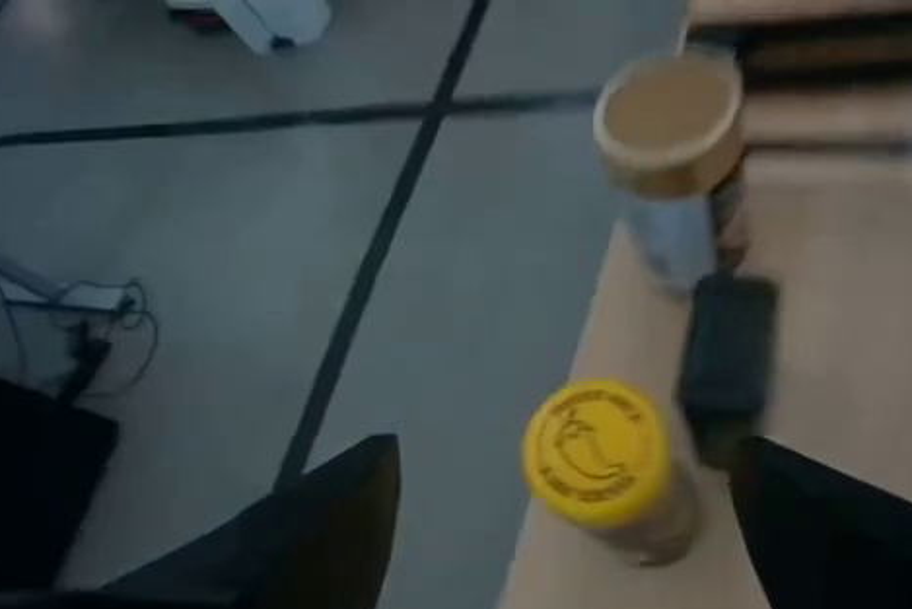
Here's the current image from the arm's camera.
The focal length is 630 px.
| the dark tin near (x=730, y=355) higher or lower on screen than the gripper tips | higher |
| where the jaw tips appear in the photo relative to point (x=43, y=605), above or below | above |
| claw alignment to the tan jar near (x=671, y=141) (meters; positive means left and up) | (-0.049, +0.051) |
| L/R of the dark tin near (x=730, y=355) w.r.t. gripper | right |
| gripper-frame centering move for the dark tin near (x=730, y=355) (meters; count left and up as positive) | (-0.065, -0.022) |
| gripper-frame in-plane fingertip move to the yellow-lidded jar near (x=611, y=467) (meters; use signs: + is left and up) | (-0.019, -0.046) |
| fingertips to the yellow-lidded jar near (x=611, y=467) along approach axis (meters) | 0.079 |
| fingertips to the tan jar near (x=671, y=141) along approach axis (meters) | 0.166 |
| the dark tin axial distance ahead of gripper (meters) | 0.117 |
